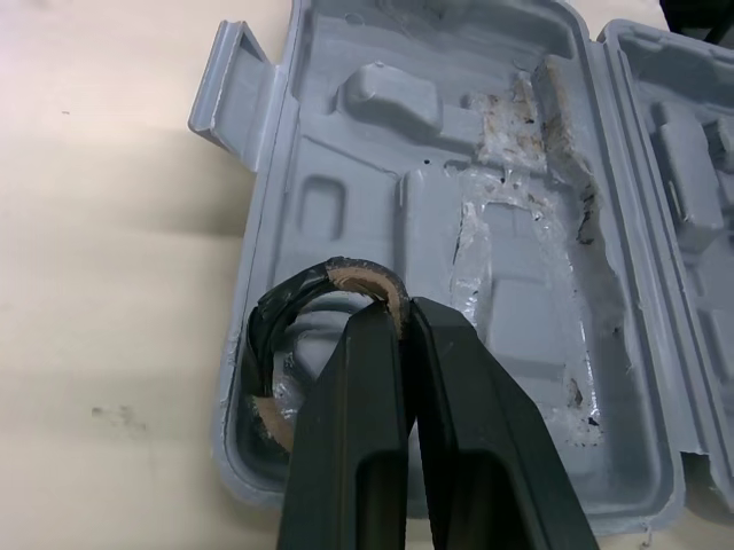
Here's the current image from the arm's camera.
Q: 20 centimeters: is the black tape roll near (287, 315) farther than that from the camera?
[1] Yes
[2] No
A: [2] No
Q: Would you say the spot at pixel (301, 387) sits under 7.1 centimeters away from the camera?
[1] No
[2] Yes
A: [1] No
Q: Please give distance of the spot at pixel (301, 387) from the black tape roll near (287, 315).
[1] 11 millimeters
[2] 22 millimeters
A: [2] 22 millimeters
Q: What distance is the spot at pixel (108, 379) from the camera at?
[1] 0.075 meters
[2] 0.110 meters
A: [2] 0.110 meters
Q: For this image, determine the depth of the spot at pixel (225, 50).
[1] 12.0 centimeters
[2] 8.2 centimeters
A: [1] 12.0 centimeters
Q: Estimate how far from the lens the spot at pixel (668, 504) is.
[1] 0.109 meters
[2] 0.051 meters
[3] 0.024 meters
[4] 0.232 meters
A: [1] 0.109 meters
